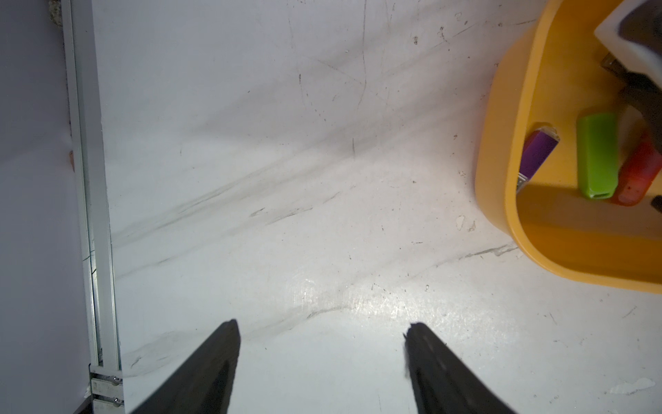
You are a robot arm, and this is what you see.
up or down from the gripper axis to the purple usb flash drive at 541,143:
up
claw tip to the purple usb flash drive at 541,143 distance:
201 millimeters
